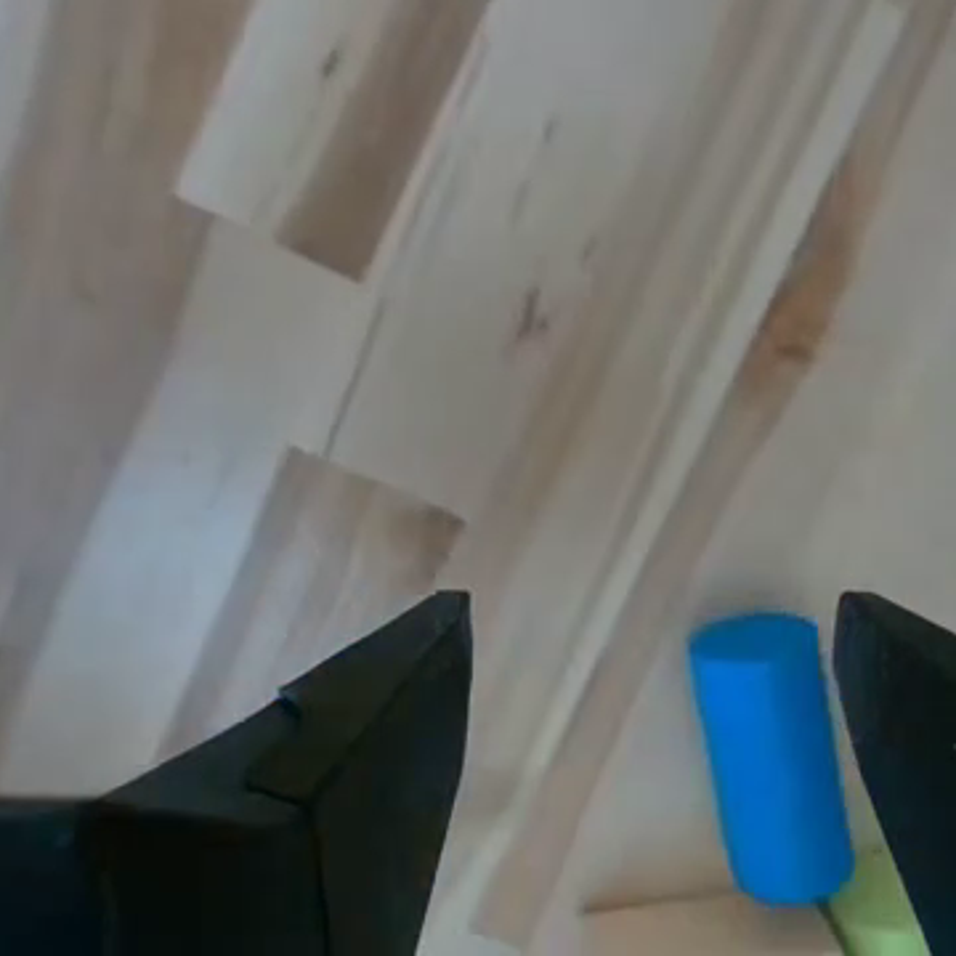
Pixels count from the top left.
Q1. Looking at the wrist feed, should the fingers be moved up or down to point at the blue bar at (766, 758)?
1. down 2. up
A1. 1. down

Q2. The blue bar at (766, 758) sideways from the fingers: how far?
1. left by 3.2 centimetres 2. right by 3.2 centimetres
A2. 2. right by 3.2 centimetres

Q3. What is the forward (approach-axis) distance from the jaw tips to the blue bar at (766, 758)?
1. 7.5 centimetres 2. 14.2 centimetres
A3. 1. 7.5 centimetres

